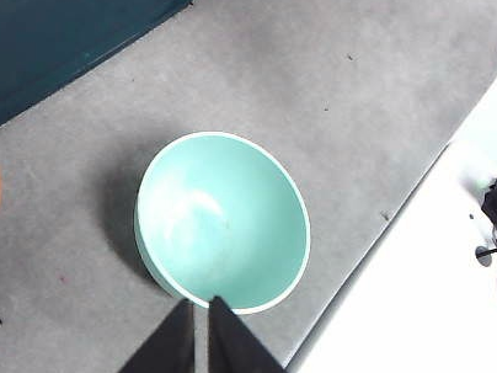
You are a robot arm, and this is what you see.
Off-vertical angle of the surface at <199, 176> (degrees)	36
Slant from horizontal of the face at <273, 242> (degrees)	58
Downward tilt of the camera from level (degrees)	54
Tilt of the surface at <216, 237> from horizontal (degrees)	11
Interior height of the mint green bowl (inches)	2.0
